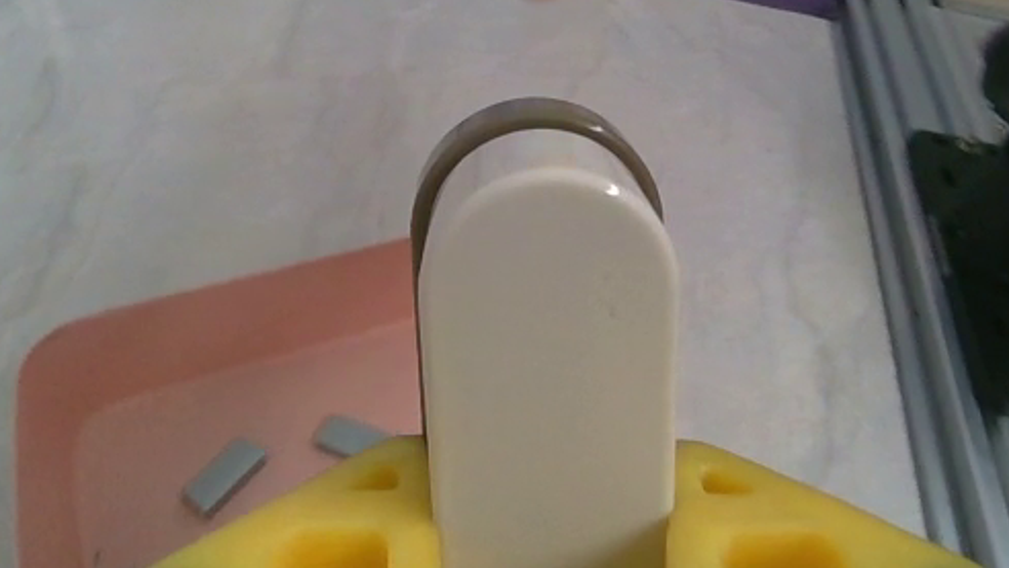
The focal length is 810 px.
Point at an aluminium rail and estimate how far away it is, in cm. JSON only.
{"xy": [893, 249], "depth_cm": 42.2}
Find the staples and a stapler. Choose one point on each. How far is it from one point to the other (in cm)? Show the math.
Staples: pixel (224, 474), depth ≈ 27.6 cm
Stapler: pixel (544, 361), depth ≈ 6.7 cm
Offset across the image ≈ 14.0 cm
Depth offset = 27.6 − 6.7 = 20.9 cm
Total distance = √(offset across the image² + depth offset²) = √(14.0² + 20.9²) = 25.2 cm
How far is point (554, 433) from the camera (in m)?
0.07
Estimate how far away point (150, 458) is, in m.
0.28
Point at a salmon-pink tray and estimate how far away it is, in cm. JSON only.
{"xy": [68, 402], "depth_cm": 28.0}
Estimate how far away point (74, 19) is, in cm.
47.8
